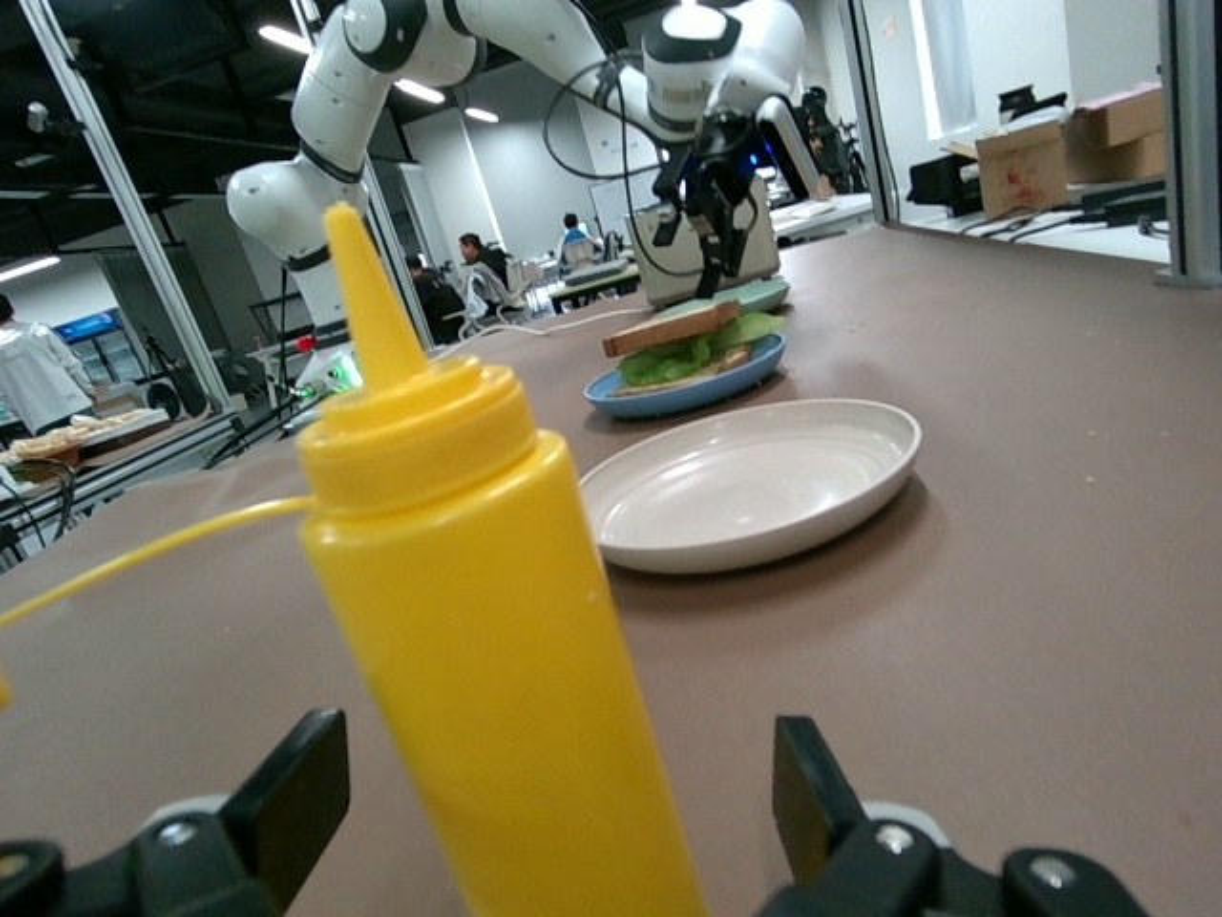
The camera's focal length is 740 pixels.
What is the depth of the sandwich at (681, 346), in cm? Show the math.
Actual span ≈ 16.1 cm
Opposite edges: (621, 360), (781, 324)
Apparent span = √((781 - 621)² + (360 - 324)²) = 164 px
Depth = focal length × actual span / apparent span = 740 × 16.1 / 164 = 72.6 cm
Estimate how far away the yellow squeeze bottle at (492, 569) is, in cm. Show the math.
Actual span ≈ 5.0 cm
Opposite edges: (336, 616), (590, 540)
Apparent span = √((590 - 336)² + (616 - 540)²) = 265 px
Depth = focal length × actual span / apparent span = 740 × 5.0 / 265 = 14.0 cm
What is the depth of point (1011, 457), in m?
0.380
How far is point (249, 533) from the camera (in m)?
0.664
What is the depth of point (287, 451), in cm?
100.6
